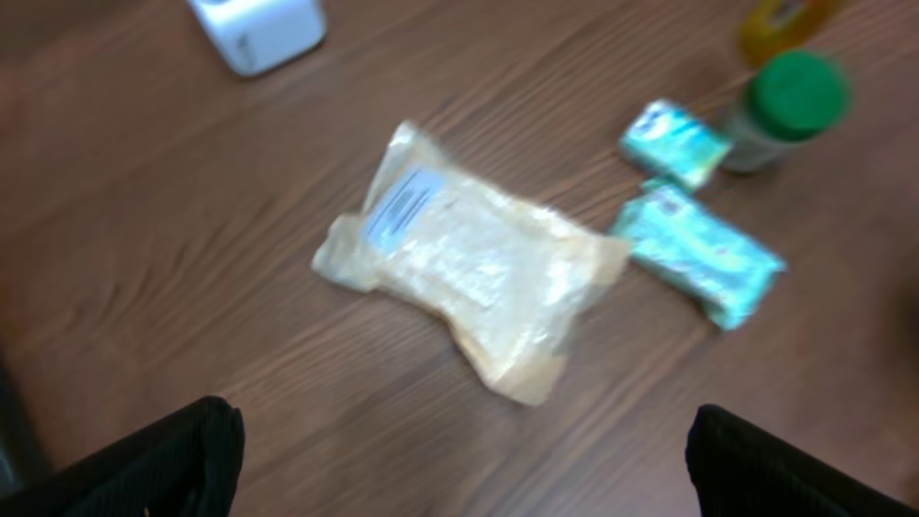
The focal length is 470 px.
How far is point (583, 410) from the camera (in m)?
0.37
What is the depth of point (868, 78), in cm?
44.0
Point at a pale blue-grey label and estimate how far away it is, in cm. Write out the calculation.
Pixel: (399, 207)
Endpoints: (372, 245), (429, 169)
Apparent size = sqrt((429 - 372)^2 + (245 - 169)^2) = 95 px
True size: about 7.8 cm
Depth = focal length * true size / apparent size = 470 * 7.8 / 95 = 38.6 cm
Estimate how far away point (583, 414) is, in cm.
37.1
